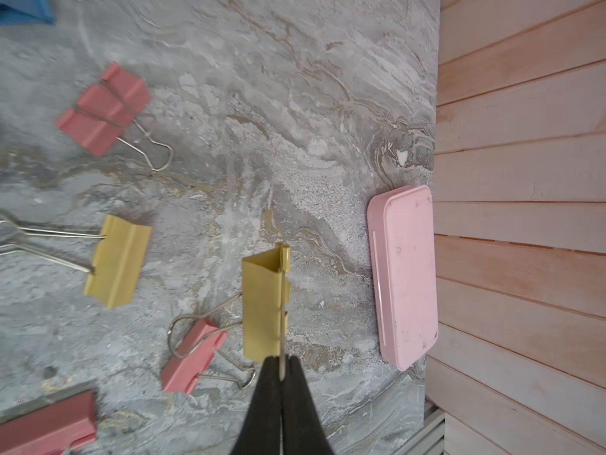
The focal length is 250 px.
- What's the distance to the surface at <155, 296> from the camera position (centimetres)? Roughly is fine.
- About 18 cm.
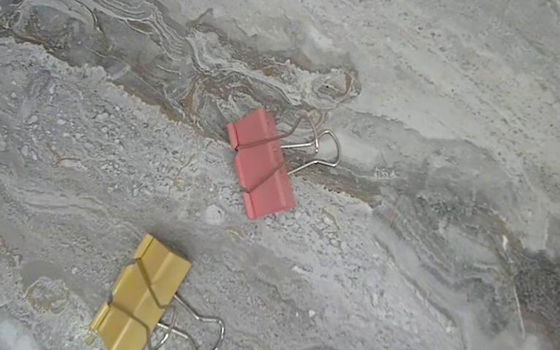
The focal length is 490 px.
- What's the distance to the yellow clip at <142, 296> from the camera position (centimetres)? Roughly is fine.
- About 24 cm.
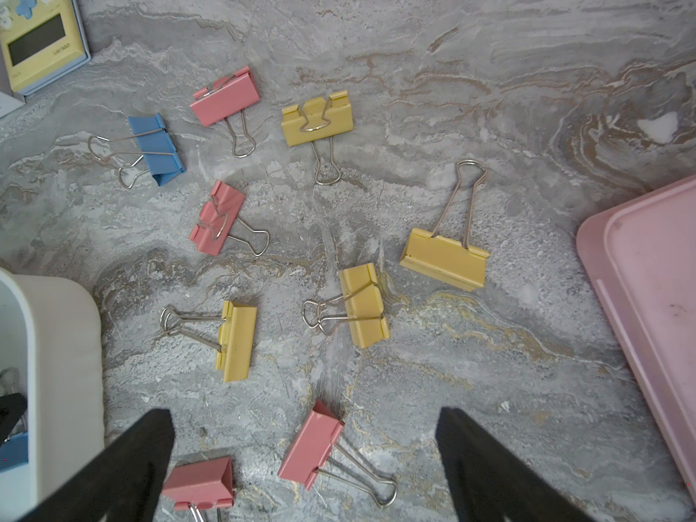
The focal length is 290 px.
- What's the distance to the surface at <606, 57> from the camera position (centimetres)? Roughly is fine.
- About 22 cm.
